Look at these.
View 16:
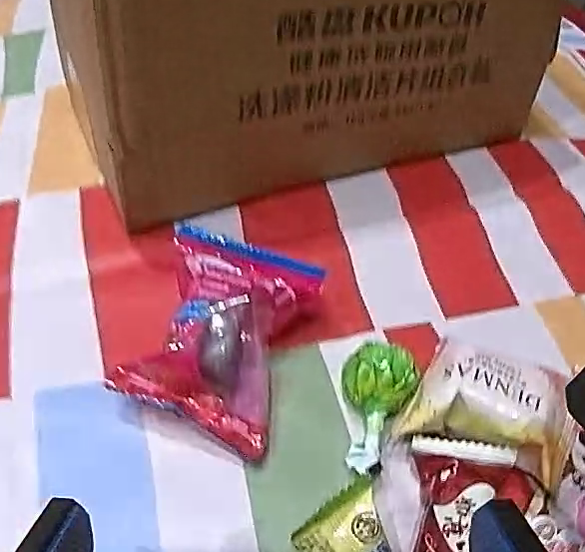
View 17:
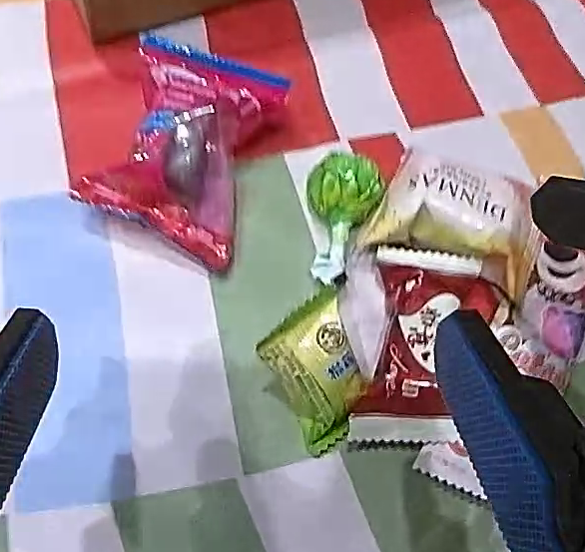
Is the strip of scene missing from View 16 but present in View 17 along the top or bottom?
bottom
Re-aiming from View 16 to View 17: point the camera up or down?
down
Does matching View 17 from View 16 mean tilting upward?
no
